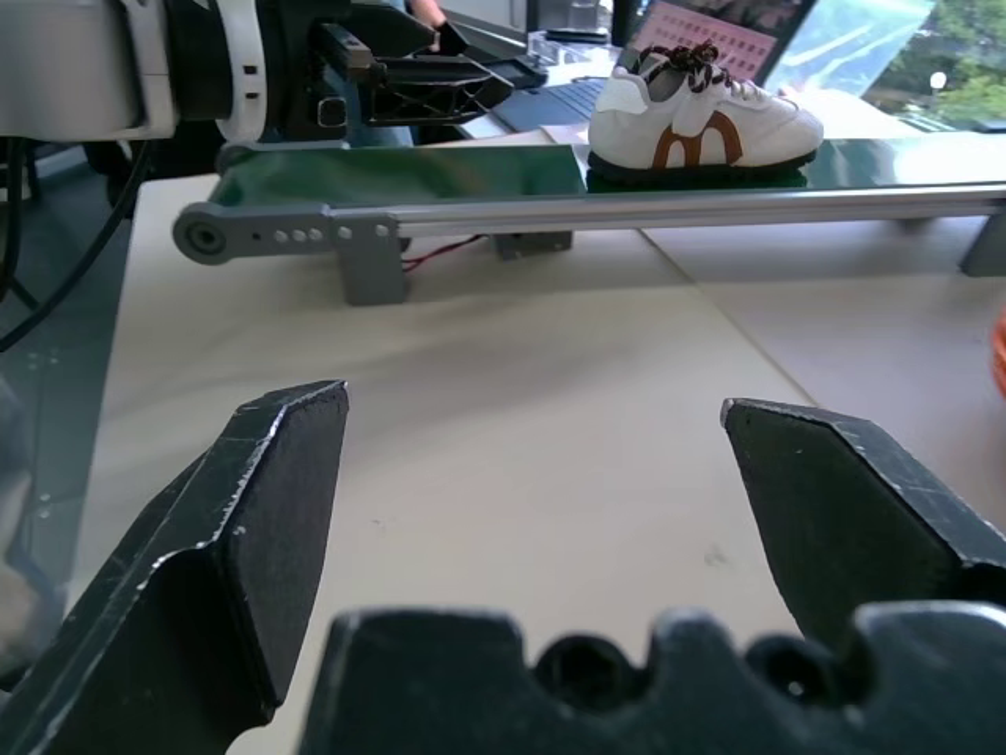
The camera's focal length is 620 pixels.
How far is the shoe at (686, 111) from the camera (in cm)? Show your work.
Physical span ~ 13.8 cm
Endpoints: (591, 116), (798, 106)
Span in pixels = sqrt((798 - 591)**2 + (116 - 106)**2) = 207 px
Distance = focal length * physical span / span in pixels = 620 * 13.8 / 207 = 41.3 cm
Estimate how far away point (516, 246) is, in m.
0.446
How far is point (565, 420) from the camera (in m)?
0.324
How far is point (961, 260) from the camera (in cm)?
45.1
